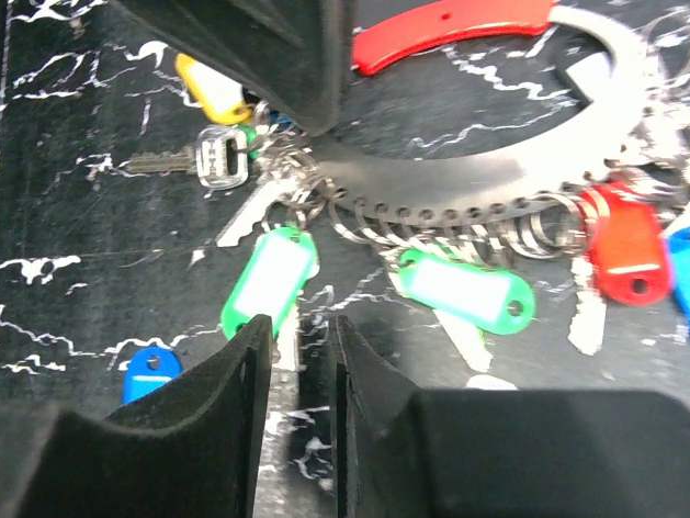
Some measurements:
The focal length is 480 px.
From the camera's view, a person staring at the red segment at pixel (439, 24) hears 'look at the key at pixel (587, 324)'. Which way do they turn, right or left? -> right
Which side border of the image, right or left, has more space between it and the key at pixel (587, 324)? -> left
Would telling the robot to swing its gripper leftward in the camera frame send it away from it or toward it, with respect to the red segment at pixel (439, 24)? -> away from it
